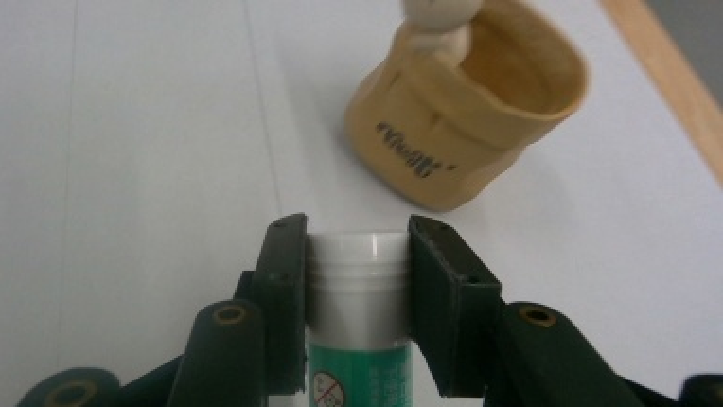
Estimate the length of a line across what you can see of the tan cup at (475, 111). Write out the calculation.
True span ≈ 7.2 cm
Endpoints: (402, 25), (516, 159)
Span in pixels = √((516 − 402)² + (159 − 25)²) = 176 px
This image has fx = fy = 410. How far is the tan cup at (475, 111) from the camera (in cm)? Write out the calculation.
Distance = focal length × true span ÷ span in pixels = 410 × 7.2 ÷ 176 = 16.8 cm
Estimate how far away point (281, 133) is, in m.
0.213
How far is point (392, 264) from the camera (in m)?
0.092
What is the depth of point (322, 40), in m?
0.250
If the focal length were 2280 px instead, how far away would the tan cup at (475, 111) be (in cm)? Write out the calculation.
Distance = focal length × true span ÷ span in pixels = 2280 × 7.2 ÷ 176 = 93.3 cm
